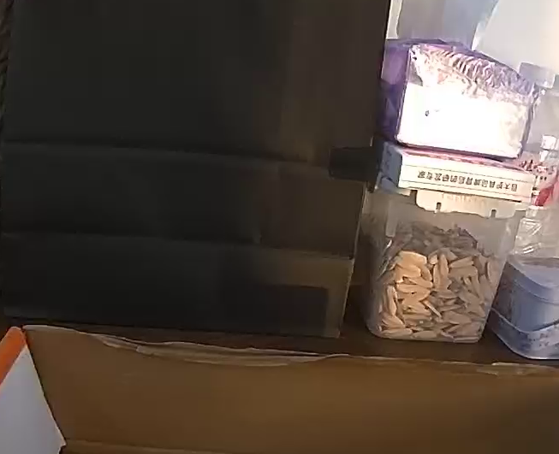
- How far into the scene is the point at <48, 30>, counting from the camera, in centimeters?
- 40.1cm or so.
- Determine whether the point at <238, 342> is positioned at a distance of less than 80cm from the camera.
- yes
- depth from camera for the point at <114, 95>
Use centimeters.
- Its depth is about 41.8cm.
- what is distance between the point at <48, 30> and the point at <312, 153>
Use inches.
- I'd say 7.9in.
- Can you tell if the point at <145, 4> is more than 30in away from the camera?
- no
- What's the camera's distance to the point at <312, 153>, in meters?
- About 0.438m from the camera.
